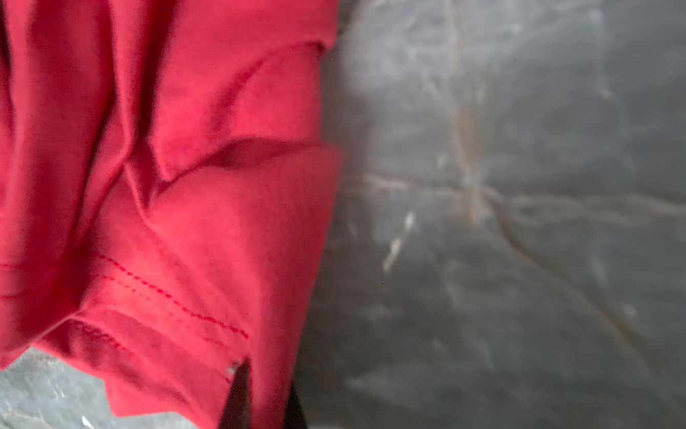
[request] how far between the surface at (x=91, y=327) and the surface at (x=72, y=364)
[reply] 0.7 inches
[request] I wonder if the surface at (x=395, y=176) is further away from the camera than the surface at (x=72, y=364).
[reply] nope
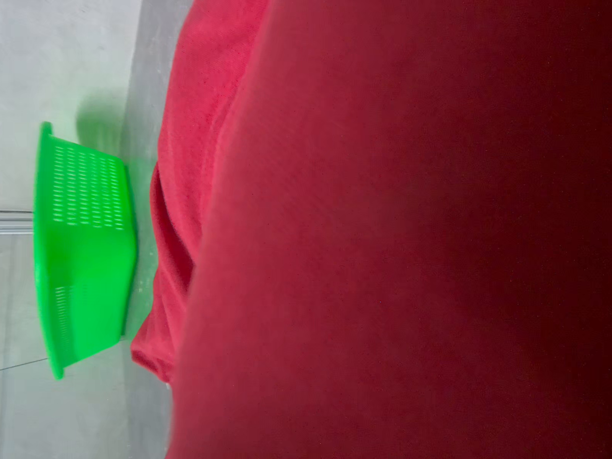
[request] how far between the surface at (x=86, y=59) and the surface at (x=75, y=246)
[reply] 10.2 inches
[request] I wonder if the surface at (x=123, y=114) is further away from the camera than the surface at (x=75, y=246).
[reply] yep
